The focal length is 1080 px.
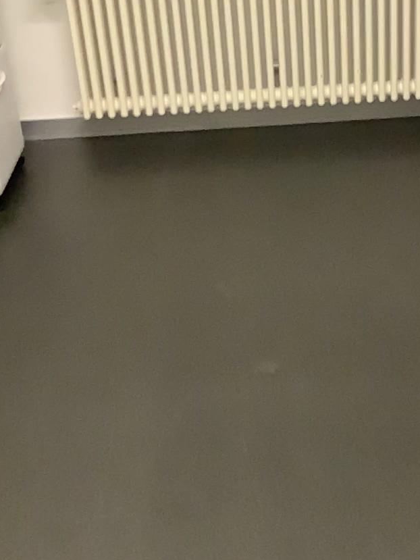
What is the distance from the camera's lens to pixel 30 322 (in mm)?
2915

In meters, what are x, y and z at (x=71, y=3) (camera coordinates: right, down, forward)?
(-0.49, -0.99, 3.94)

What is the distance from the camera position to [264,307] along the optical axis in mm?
2895

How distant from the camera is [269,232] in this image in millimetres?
3324

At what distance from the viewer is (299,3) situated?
392cm

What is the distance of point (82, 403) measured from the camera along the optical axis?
2553 mm

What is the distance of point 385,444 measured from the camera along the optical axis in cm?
230

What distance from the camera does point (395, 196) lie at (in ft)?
11.4

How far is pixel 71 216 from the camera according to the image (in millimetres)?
3533

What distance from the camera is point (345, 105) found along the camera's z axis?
13.6 ft
